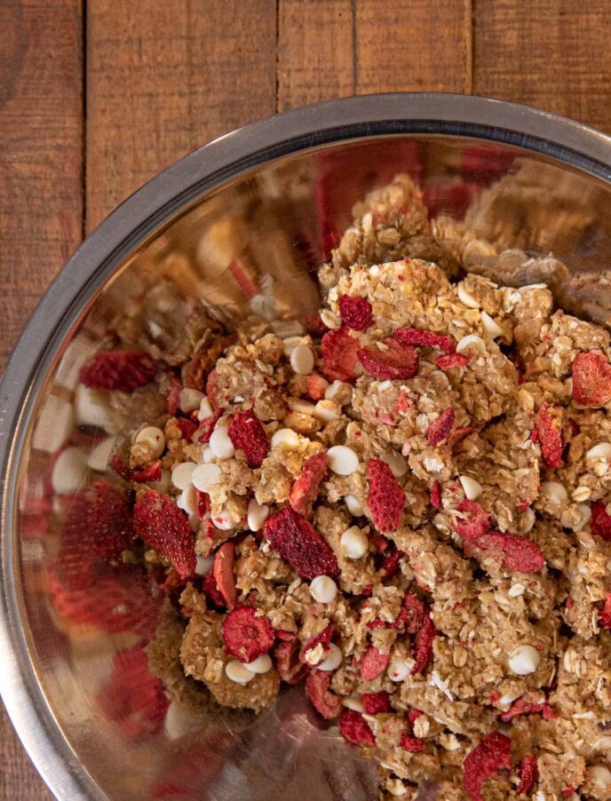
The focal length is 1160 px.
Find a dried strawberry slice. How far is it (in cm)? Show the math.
Location: (165, 529)
Edge pixels: (139, 490), (193, 572)
Size in the image = sqrt((193 - 139)^2 + (572 - 490)^2) = 98 px
Physical size ≈ 3.0 cm
Depth = focal length * physical size / size in the image = 1160 * 3.0 / 98 = 35.5 cm
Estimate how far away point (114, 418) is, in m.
0.36
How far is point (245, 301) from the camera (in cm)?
37.6
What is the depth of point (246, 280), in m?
0.37
